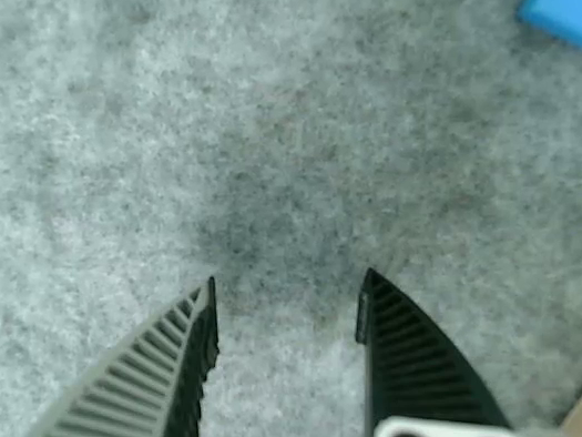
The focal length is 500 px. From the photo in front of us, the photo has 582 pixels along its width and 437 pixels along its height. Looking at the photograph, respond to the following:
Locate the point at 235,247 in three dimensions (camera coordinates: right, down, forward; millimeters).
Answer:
(-14, 7, 121)

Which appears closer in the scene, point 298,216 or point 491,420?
point 491,420

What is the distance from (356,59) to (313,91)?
11mm

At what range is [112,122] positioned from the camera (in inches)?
4.41

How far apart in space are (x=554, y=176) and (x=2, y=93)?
0.414ft

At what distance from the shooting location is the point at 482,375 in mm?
133

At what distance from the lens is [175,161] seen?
11.5 cm

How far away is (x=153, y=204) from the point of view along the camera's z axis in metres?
0.12

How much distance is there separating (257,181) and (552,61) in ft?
0.23

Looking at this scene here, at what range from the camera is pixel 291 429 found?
0.450 ft

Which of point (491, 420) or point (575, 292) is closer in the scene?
point (491, 420)

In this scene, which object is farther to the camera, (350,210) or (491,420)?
(350,210)

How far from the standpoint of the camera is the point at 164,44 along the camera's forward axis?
0.11 metres

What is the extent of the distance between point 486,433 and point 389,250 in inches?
2.18

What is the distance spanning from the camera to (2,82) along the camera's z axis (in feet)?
0.36

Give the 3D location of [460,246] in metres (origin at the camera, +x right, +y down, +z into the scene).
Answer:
(0.041, 0.007, 0.123)

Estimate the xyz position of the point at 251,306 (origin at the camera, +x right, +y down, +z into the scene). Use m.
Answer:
(-0.010, 0.022, 0.126)

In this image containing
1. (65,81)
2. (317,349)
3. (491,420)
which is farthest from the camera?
(317,349)

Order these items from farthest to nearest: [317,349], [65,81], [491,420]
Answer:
[317,349], [65,81], [491,420]

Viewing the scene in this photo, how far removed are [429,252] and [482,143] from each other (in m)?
0.03

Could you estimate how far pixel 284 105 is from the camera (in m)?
0.11

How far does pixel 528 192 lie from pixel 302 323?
0.205 ft

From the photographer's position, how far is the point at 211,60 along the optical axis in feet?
0.36
